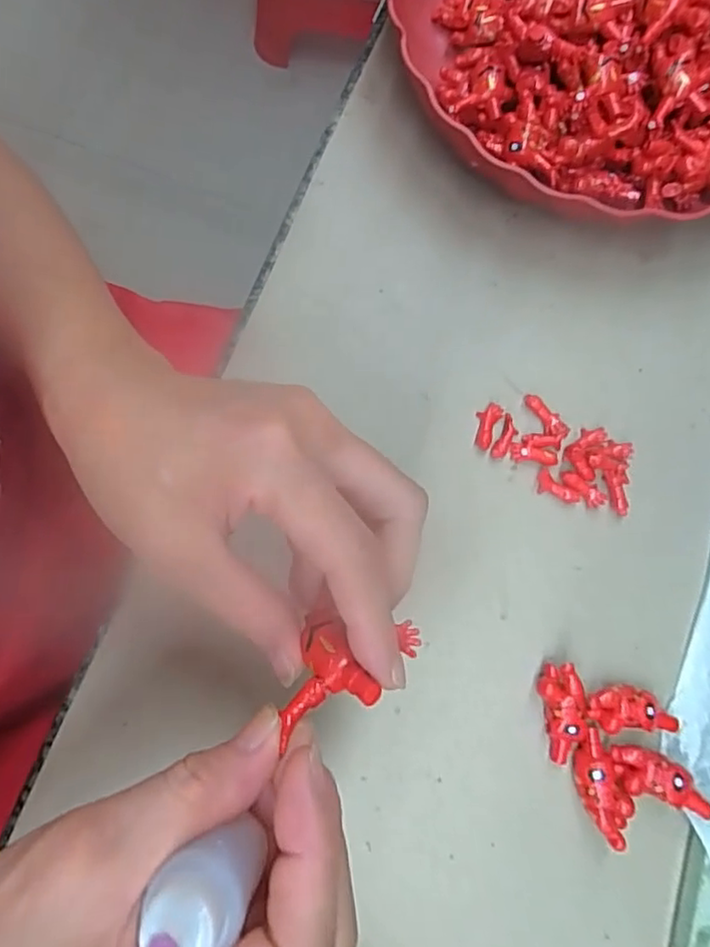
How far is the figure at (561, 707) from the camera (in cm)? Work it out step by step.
Edge pixels: (547, 662), (566, 764)
True size ≈ 4.5 cm
Size in pixels = √((566 - 547)² + (764 - 662)²) = 104 px
Focal length ≈ 610 px
Depth = focal length × true size / size in pixels = 610 × 4.5 / 104 = 26.4 cm
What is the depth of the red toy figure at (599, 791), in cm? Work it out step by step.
Edge pixels: (583, 737), (625, 850)
True size ≈ 5.1 cm
Size in pixels = √((625 - 583)² + (850 - 737)²) = 121 px
Depth = focal length × true size / size in pixels = 610 × 5.1 / 121 = 25.7 cm
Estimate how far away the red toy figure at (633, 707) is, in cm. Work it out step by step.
Edge pixels: (589, 718), (671, 715)
True size ≈ 3.6 cm
Size in pixels = √((671 - 589)² + (718 - 715)²) = 82 px
Depth = focal length × true size / size in pixels = 610 × 3.6 / 82 = 26.8 cm
